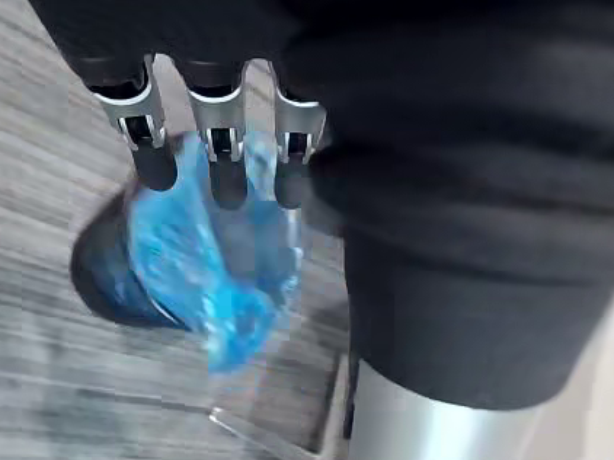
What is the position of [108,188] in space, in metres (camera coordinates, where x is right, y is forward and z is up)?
(-0.275, 0.619, 0.056)

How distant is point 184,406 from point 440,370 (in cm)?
66.9

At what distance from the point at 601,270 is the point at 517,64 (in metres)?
0.03

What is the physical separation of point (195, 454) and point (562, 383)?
69.8 centimetres

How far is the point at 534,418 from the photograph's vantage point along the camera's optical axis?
7.7cm

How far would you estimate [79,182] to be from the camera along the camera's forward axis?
1.952ft

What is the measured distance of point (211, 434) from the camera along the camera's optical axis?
0.68 m

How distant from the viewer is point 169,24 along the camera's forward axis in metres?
0.08

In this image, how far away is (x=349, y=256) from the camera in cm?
7.2

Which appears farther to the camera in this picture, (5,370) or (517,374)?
(5,370)

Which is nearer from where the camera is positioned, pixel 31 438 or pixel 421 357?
pixel 421 357

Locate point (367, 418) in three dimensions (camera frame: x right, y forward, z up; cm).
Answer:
(1.2, 8.2, -3.6)

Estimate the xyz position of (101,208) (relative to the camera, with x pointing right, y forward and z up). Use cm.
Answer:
(-27.8, 60.3, 2.7)

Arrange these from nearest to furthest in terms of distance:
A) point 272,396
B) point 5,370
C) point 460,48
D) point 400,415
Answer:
1. point 460,48
2. point 400,415
3. point 5,370
4. point 272,396

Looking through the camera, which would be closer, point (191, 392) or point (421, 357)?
point (421, 357)

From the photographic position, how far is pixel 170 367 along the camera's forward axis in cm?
64.9

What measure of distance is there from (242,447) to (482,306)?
745mm

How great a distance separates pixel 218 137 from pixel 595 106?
129 millimetres

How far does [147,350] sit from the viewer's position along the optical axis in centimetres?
63.0

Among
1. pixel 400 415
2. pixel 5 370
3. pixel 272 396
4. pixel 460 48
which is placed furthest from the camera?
pixel 272 396

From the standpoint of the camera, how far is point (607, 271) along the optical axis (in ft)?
0.20

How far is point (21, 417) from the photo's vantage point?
52.2 centimetres

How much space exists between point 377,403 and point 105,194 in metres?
0.61
